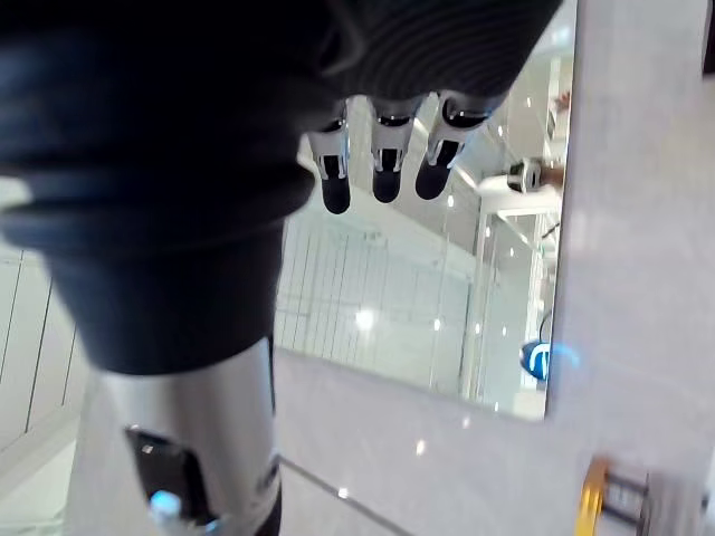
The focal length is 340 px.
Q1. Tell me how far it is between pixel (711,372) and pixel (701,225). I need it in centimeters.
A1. 14.8 cm

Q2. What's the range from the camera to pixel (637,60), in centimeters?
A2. 39.6 cm

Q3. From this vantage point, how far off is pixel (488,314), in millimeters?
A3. 456 mm

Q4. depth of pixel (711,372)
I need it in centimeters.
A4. 31.5 cm

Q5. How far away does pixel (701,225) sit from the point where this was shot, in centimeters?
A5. 33.9 cm

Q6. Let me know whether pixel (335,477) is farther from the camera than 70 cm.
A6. no

